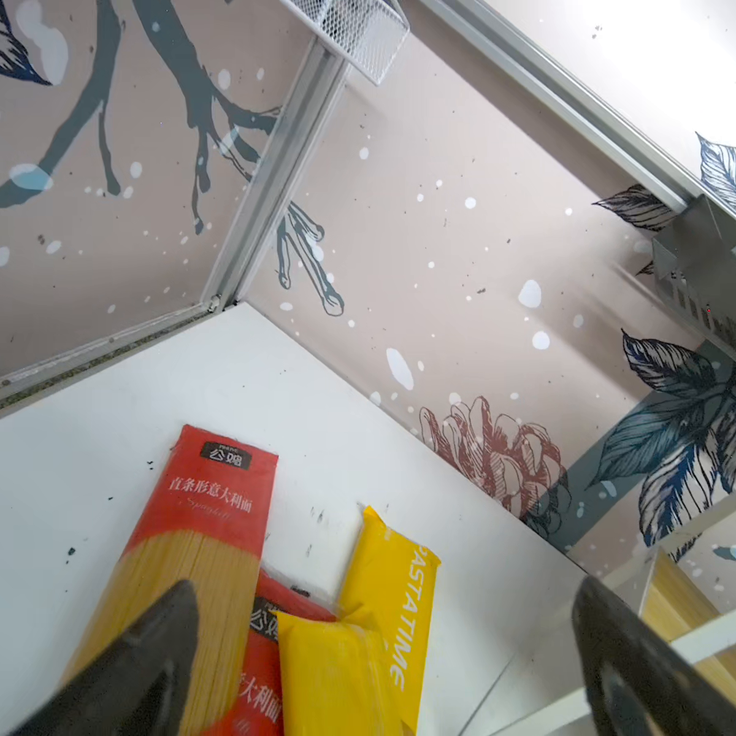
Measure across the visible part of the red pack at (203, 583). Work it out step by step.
True span ≈ 8.8 cm
Opposite edges: (125, 546), (251, 606)
Apparent span = √((251 − 125)² + (606 − 546)²) = 140 px
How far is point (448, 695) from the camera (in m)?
0.345
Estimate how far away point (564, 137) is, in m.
0.471
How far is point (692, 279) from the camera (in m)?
0.350
